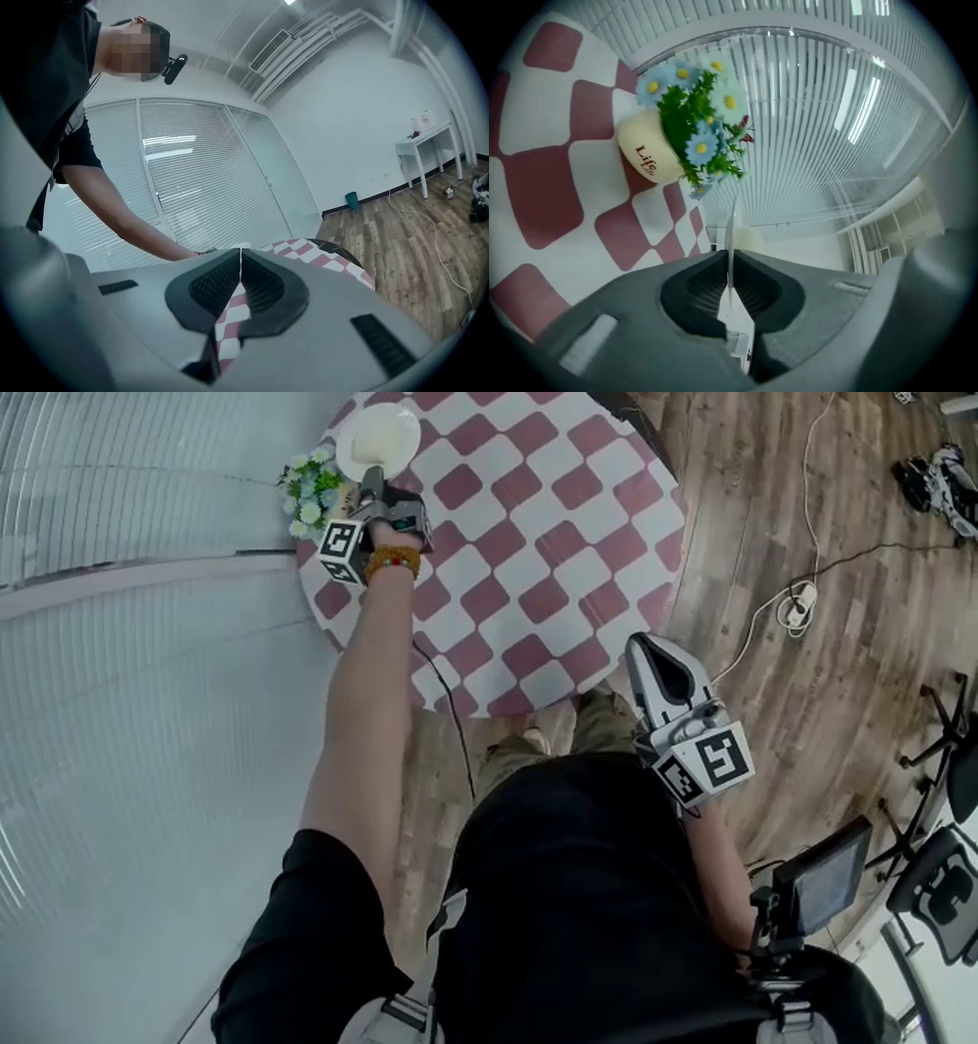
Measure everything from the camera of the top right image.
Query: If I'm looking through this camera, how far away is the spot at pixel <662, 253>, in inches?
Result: 7
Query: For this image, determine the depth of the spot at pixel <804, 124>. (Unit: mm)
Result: 266
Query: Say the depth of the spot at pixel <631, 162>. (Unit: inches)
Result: 5
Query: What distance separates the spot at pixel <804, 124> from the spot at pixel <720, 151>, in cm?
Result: 30
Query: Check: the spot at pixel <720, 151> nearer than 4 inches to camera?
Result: no
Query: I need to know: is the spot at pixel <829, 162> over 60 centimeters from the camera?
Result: no
